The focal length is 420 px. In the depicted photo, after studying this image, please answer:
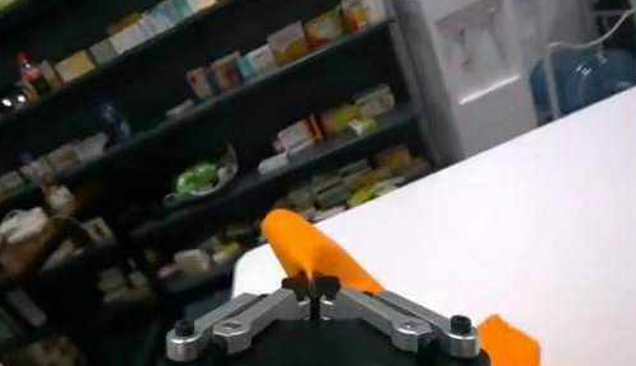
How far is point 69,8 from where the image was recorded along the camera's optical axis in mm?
1633

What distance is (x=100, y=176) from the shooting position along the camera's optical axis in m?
1.930

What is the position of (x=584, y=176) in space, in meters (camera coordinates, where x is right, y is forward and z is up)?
(0.312, 0.510, 0.008)

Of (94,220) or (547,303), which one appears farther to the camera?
(94,220)

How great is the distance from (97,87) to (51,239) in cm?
81.3

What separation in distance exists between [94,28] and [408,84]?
4.473 ft

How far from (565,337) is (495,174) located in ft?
0.849

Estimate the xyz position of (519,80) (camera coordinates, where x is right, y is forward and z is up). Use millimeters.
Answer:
(744, 1590, 378)

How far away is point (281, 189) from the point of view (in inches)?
79.33

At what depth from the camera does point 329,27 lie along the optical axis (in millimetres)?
1689

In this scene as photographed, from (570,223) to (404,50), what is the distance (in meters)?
1.441

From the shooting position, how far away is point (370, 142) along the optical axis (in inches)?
76.74

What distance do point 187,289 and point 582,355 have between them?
73.00 inches

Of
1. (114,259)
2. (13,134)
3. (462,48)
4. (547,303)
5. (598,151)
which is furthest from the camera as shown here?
(114,259)

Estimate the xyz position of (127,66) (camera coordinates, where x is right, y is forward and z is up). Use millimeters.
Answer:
(-832, 1758, 506)

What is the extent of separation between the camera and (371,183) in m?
1.968

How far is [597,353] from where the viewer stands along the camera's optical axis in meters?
0.342

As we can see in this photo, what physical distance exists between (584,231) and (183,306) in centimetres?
190.1

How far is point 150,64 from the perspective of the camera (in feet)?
5.801

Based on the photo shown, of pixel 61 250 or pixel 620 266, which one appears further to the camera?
pixel 61 250

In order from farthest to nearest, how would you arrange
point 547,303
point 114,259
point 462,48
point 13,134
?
1. point 114,259
2. point 13,134
3. point 462,48
4. point 547,303

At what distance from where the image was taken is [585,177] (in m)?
0.507

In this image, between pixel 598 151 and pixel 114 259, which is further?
pixel 114 259
